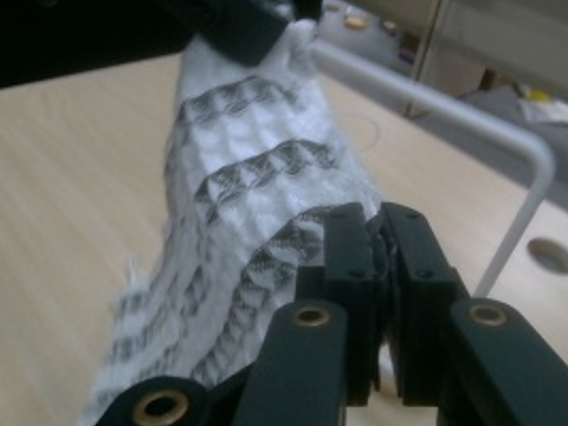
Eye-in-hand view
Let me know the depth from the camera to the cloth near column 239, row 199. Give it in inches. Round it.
5 in
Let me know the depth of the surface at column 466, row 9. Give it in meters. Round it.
1.60 m
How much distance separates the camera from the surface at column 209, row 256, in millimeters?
124 mm
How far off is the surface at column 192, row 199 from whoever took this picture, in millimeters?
129 mm
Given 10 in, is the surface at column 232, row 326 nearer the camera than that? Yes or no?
yes
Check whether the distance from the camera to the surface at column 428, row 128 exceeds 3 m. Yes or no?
no
